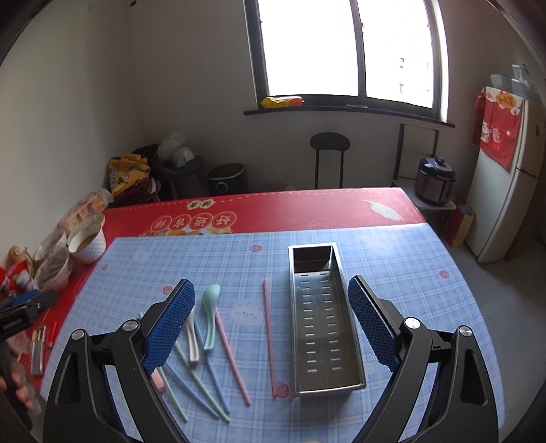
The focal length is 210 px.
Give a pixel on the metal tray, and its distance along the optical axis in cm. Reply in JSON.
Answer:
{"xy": [325, 323], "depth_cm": 31.8}

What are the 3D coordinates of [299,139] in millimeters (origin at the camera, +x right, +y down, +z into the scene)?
(191, -547, 1239)

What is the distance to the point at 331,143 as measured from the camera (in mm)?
1164

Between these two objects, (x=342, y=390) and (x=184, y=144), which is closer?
(x=342, y=390)

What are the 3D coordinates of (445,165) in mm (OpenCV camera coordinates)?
(1083, -375, 919)

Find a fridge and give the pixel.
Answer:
[504,177]

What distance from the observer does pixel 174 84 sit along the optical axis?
1031 millimetres

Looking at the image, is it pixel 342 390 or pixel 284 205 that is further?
pixel 284 205

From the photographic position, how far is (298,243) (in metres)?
0.488

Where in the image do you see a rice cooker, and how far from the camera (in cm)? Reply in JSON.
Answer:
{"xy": [436, 180], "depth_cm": 92.8}

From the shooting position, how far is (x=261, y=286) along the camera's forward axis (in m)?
0.398

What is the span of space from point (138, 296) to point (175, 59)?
1.366 metres

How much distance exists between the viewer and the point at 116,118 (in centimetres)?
92.1

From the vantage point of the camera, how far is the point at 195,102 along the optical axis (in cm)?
111.2

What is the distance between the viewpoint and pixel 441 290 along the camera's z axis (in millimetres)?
314

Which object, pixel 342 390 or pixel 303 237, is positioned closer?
pixel 342 390

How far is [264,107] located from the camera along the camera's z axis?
1.137m

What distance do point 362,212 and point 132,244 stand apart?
0.687 m

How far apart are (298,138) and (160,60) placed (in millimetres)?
1085

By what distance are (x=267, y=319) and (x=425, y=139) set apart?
159.7cm
